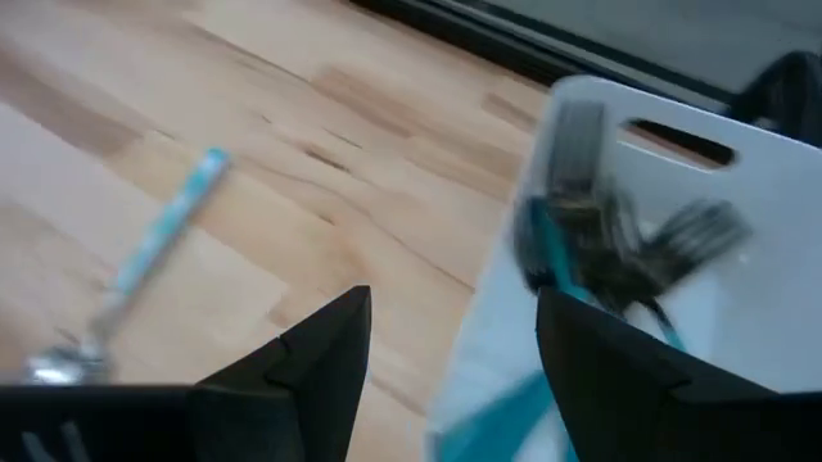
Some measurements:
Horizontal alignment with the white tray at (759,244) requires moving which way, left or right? The white tray at (759,244)? right.
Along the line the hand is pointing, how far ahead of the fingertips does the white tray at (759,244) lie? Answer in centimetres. The white tray at (759,244): 9.5 centimetres.
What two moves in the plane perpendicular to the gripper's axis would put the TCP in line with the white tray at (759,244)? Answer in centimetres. Move 15.9 centimetres to the right and 2.3 centimetres down.
